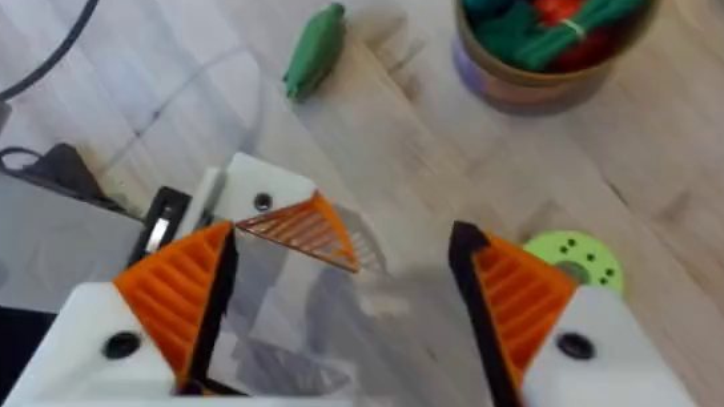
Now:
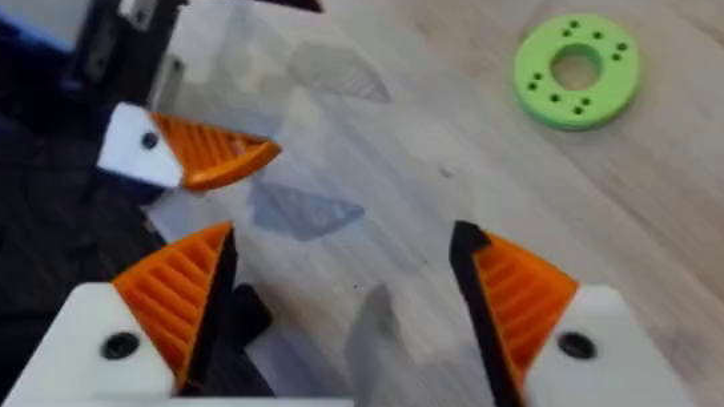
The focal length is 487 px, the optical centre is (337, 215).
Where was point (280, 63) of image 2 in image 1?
hidden
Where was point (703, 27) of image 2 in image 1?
[681, 259]
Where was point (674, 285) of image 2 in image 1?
out of view
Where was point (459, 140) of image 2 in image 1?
[453, 326]
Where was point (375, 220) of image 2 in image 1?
[365, 392]
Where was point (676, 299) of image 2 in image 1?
out of view
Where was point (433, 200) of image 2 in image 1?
[422, 381]
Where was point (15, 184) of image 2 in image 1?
out of view
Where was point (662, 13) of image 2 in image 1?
[648, 239]
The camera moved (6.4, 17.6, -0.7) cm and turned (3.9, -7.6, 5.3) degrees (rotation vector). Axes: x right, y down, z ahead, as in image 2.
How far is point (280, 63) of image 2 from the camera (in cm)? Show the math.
Same point in image 1: hidden, so can't triangulate
Estimated depth ≈ 46.5 cm
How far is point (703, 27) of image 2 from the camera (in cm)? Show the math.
Same point in image 1: (681, 259)
Lens distortion: small
Corrected for the turn = (681, 259) rotated by (-3.9, 7.6, -5.3) degrees = (796, 260)
Shift in y = 260 − 27 = 233 px
Pixels from centre = 260 − 215 = 45 px
Depth = (focal length × move down − pixels from centre × move ahead) / shift = (487 × 17.6 − 45 × (-0.7)) / 233 = (8571.2 − (-31.5)) / 233 = 8602.7 / 233 = 36.9 cm
